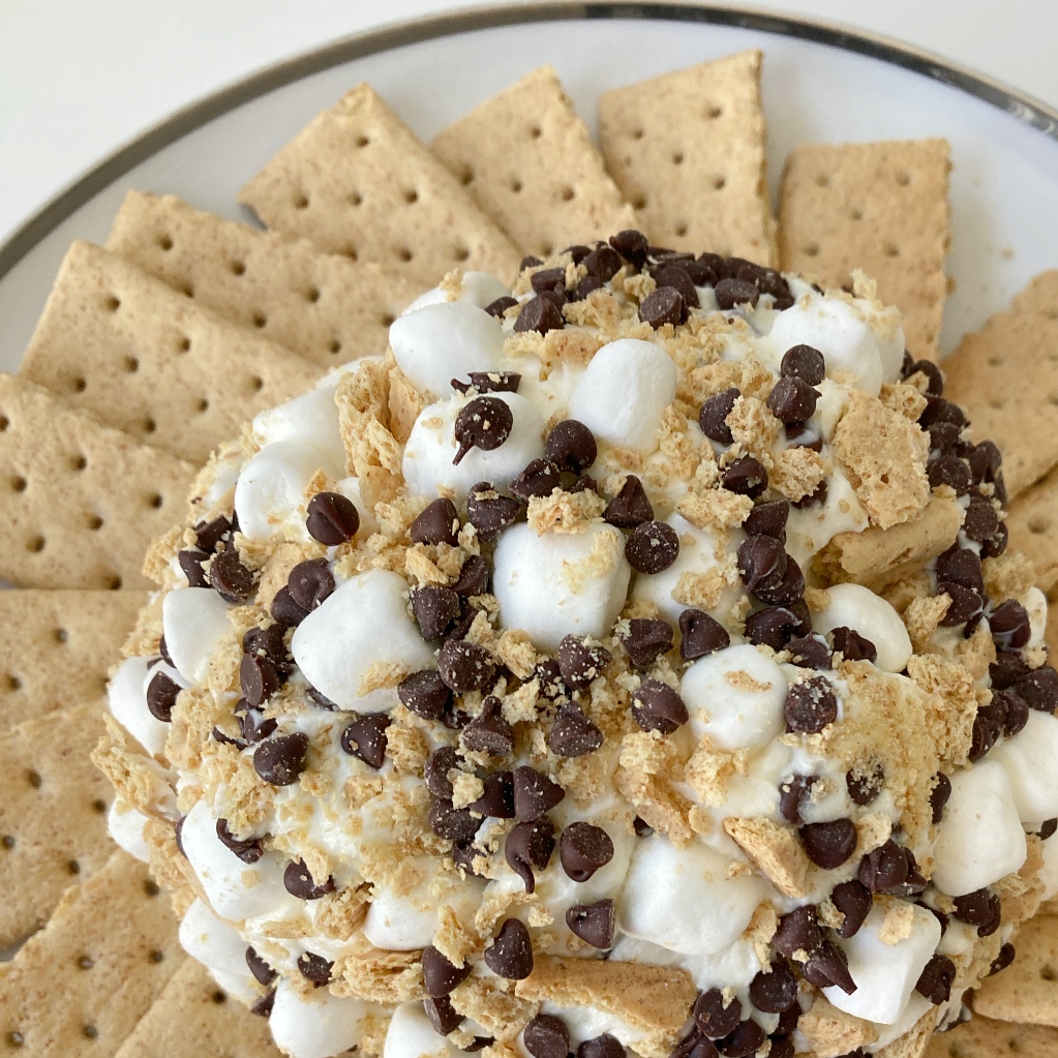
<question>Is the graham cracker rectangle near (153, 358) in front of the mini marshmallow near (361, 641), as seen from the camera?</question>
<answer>No.</answer>
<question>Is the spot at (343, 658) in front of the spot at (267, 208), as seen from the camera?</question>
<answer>Yes.</answer>
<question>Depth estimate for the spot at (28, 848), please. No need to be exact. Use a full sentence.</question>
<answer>The camera is separated from the spot at (28, 848) by 249 millimeters.</answer>
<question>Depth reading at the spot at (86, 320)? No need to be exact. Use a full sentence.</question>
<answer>From the viewpoint of this photo, the spot at (86, 320) is 272 millimeters away.</answer>
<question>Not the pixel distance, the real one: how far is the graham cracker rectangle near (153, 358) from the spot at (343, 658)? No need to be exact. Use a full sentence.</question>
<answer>A straight line from the graham cracker rectangle near (153, 358) to the spot at (343, 658) would be 94 millimeters long.</answer>
